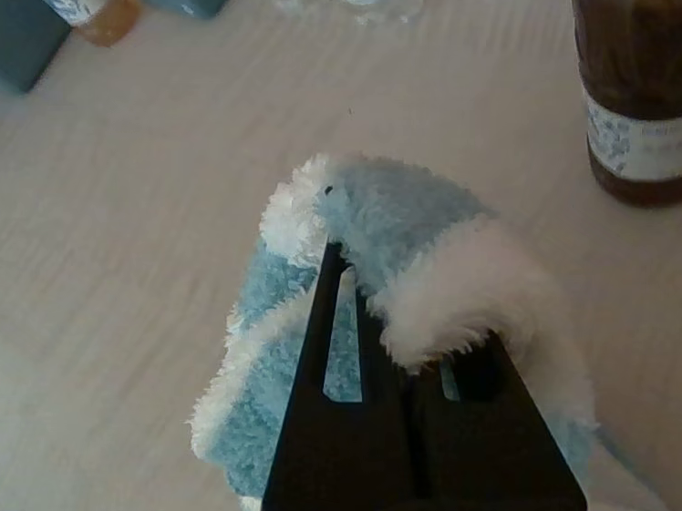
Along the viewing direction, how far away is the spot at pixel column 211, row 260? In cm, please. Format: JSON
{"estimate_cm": 42.7}
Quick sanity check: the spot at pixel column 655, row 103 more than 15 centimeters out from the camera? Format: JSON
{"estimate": true}
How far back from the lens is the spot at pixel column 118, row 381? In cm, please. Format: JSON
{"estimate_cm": 42.1}
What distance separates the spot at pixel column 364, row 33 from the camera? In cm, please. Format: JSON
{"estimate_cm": 44.8}
